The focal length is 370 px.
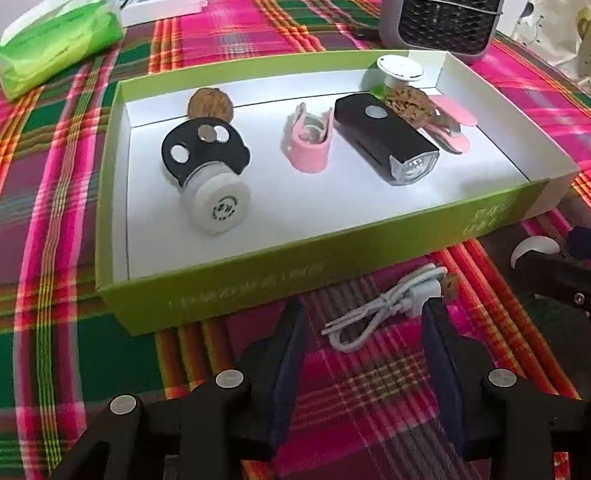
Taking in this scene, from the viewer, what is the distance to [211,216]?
0.152 metres

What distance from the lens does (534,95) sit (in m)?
0.287

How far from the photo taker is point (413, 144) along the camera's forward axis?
0.588ft

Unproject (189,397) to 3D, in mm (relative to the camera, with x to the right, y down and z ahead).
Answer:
(-26, 36, 77)

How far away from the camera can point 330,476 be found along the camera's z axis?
106mm

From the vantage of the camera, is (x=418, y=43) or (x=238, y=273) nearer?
(x=238, y=273)

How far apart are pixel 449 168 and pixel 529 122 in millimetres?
63

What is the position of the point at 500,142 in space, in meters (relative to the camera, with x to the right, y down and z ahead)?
(0.139, -0.067, 0.215)

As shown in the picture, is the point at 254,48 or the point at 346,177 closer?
the point at 346,177

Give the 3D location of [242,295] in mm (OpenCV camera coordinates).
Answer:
(-20, 21, 134)

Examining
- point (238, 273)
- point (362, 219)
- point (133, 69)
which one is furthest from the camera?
point (133, 69)

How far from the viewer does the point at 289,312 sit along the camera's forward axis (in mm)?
111

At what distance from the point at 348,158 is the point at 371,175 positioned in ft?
0.057

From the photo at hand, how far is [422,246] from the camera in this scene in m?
0.153

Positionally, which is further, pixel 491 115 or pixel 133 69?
pixel 133 69

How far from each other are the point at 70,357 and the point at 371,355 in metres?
0.124

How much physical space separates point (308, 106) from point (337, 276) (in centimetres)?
13.4

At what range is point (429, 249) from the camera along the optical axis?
0.524ft

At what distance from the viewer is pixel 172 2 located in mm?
344

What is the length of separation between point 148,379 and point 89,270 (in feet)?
0.200

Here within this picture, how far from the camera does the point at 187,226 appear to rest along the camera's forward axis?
0.167 m

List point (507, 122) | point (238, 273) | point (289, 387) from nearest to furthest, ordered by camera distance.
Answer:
1. point (289, 387)
2. point (238, 273)
3. point (507, 122)

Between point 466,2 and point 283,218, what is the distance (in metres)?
0.263
